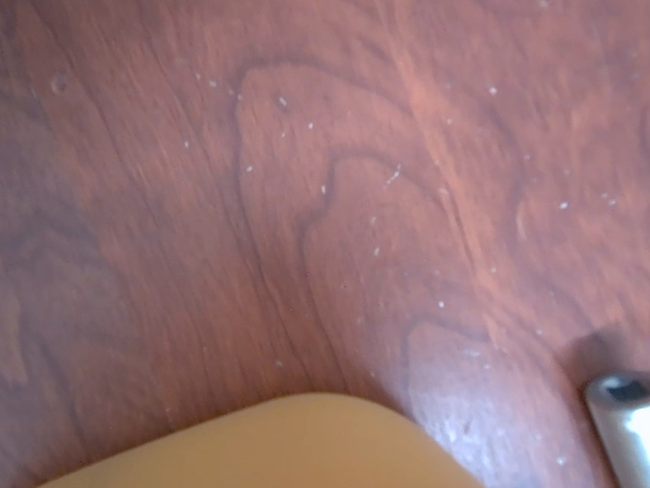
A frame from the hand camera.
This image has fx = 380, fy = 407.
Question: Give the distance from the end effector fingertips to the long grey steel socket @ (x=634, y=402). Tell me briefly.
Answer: 86 millimetres away.

